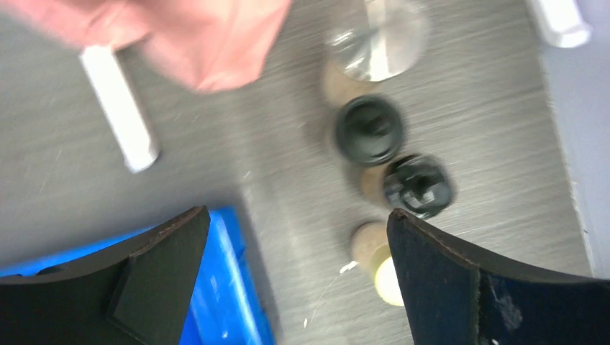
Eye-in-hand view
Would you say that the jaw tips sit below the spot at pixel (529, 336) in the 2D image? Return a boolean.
False.

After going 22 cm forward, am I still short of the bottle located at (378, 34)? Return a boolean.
False

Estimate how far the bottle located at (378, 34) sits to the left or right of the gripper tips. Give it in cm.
Something like 5.6 cm to the right.

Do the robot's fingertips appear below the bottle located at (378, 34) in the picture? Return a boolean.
True.

